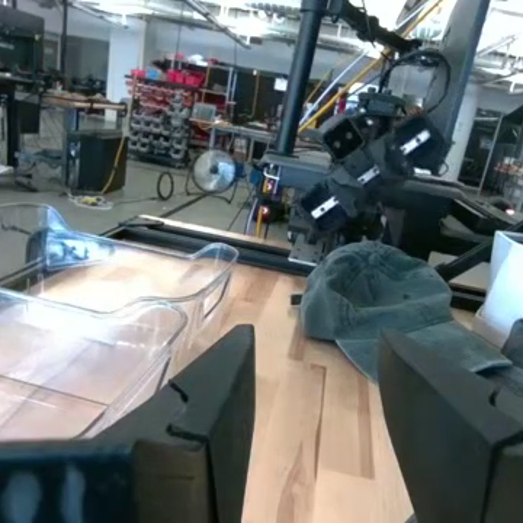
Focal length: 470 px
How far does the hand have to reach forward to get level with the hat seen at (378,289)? 39.3 cm
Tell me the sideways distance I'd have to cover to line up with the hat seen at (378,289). 9.9 cm to the right
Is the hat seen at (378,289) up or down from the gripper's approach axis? down
